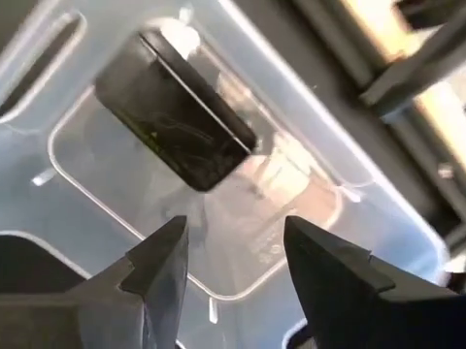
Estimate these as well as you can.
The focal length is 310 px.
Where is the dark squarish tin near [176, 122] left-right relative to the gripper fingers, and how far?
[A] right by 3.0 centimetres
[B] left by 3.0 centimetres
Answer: B
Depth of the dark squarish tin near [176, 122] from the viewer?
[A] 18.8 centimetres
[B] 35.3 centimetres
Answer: A
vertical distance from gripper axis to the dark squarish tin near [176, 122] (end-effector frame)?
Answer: up by 1.9 centimetres
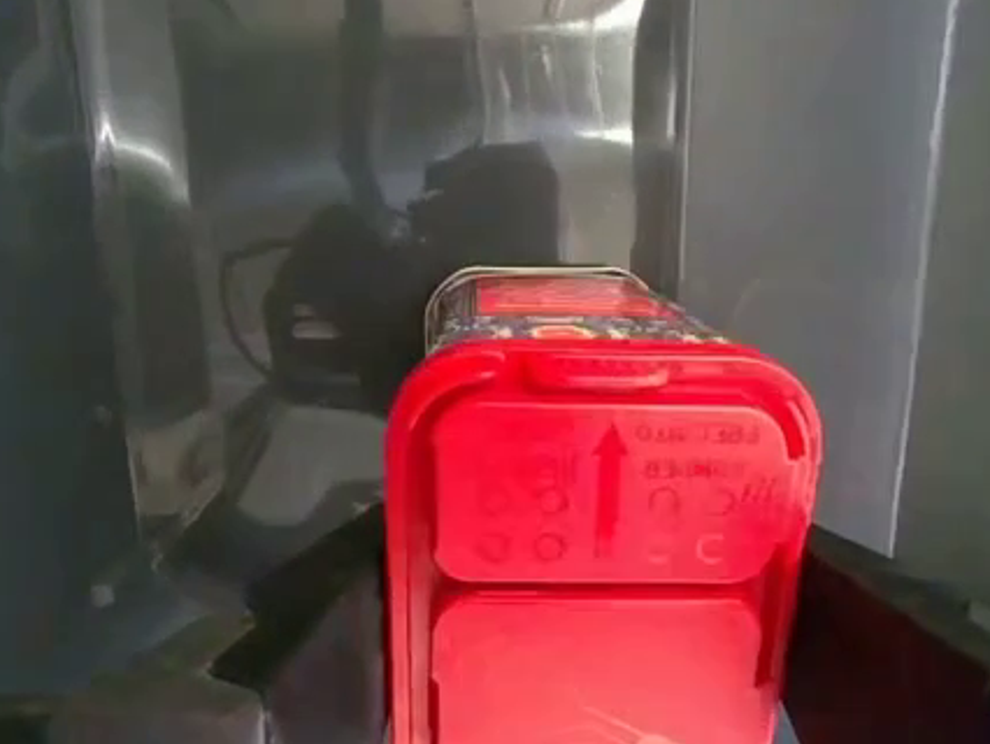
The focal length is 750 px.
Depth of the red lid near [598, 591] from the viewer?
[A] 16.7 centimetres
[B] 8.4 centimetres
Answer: B
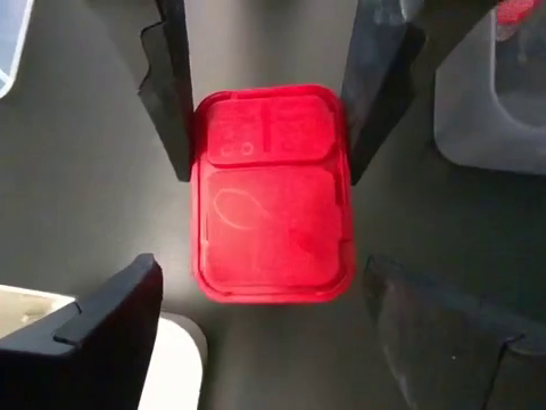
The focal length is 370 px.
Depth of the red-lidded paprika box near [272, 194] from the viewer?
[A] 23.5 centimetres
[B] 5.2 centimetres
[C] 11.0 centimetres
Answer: C
